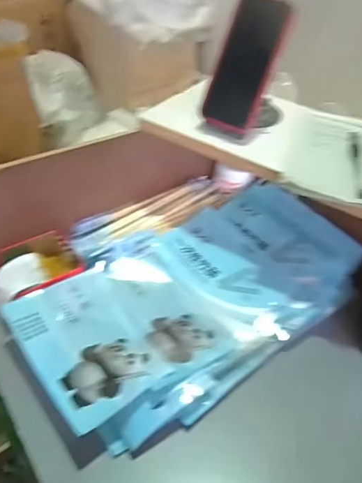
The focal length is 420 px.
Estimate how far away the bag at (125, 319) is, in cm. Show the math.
Edges: (62, 417), (266, 317)
Real size: about 29.3 cm
Size in pixels = sqrt((266 - 62)^2 + (417 - 317)^2) = 227 px
Distance from the camera = focal length * real size / size in pixels = 420 * 29.3 / 227 = 54.2 cm
